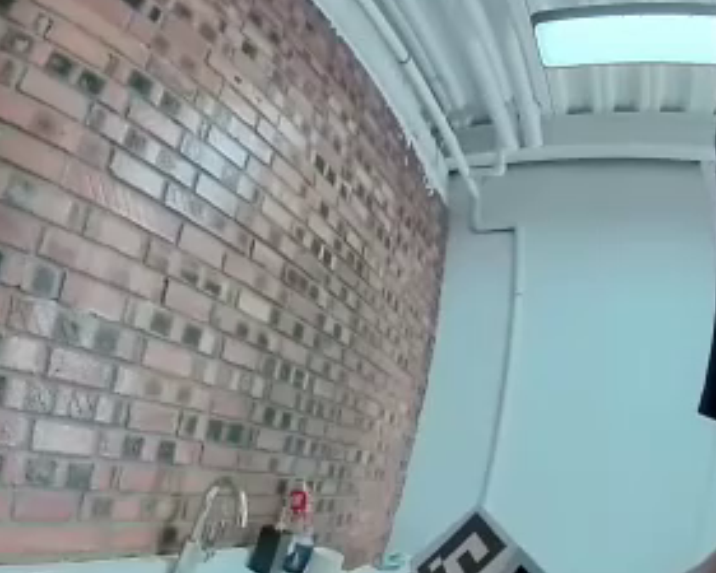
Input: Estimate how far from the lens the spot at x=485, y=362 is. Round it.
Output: Around 1.93 m.
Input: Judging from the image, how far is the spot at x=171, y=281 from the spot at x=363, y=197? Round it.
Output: Roughly 0.86 m.
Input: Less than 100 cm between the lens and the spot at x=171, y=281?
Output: yes
